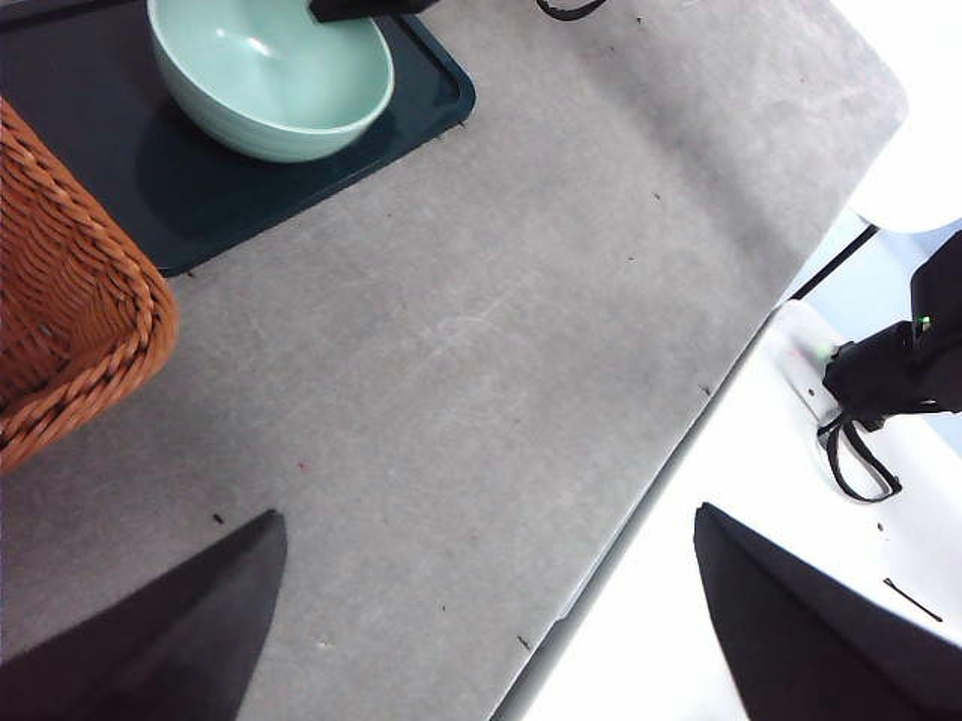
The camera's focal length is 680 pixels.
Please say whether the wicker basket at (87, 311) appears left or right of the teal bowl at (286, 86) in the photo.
left
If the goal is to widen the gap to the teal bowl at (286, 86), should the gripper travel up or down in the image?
down
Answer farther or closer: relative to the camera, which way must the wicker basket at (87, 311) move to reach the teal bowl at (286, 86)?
farther
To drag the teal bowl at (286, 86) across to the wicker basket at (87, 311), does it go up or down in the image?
down
